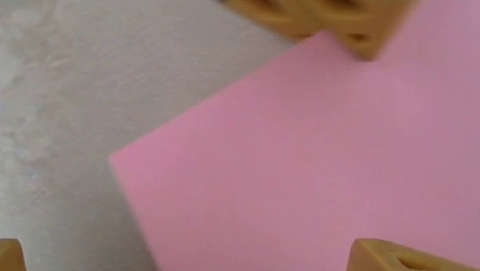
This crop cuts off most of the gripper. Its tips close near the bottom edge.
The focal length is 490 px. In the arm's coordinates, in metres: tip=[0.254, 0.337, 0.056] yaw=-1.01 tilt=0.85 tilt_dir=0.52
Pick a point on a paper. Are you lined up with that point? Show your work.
Paper: pixel (386, 189)
Where the gripper would land if lowered straight down: (180, 268)
Offset right in the picture ≈ 0.050 m
Offset up in the picture ≈ 0.018 m
Picture right, in the arm's axes = (cos(yaw), sin(yaw)) = (cos(-1.01), sin(-1.01)) = (0.532, -0.847)
Picture up, in the arm's axes = (-sin(yaw), cos(yaw)) = (0.847, 0.532)
Move = offset right × picture right + offset up × picture up = 0.050 × (0.532, -0.847) + 0.018 × (0.847, 0.532) = (0.042, -0.033) m
Goal = tip + move = (0.254, 0.337) + (0.042, -0.033) = (0.296, 0.304) m
Length of the move = √(0.042² + (-0.033)²) = 0.053 m
Lined up (within 0.02 m)? 0.053 ≥ 0.02, so no
